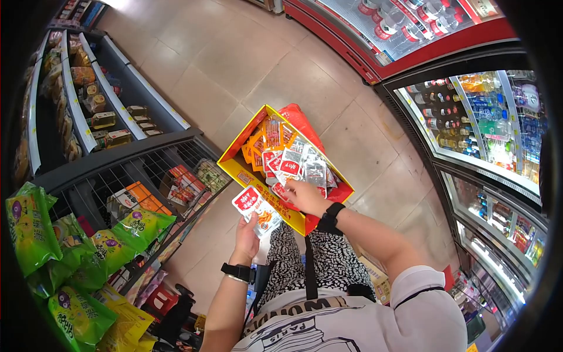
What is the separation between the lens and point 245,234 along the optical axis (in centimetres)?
40.4

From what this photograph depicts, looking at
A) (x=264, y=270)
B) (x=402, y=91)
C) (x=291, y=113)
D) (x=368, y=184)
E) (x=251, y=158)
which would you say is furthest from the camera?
(x=368, y=184)

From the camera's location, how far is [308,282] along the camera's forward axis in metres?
0.338

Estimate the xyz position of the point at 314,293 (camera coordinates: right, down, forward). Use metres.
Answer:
(0.072, 0.244, 0.308)

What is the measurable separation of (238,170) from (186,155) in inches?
16.65

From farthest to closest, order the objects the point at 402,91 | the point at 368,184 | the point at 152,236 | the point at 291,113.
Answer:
the point at 368,184 > the point at 402,91 > the point at 291,113 > the point at 152,236

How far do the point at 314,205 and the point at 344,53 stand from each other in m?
0.876

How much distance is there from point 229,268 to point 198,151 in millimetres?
704

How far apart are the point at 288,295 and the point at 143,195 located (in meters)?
0.474

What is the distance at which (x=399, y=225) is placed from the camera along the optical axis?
116.7 centimetres

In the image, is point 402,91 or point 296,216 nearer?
point 296,216

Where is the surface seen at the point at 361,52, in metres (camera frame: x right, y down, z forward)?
(0.406, -0.609, 0.670)

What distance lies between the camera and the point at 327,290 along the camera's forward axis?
1.043 feet

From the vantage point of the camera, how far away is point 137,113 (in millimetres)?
758

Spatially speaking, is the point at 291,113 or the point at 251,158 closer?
the point at 251,158

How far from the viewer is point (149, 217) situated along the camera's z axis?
12.57 inches

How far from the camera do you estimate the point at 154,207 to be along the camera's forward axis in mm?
431

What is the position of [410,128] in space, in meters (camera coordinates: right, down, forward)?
(0.780, -0.278, 0.835)

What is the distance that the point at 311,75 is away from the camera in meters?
0.946

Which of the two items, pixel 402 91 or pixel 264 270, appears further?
pixel 402 91

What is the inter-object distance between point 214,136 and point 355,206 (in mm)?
1049

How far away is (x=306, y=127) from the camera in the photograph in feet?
2.066

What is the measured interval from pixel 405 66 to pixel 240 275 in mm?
903
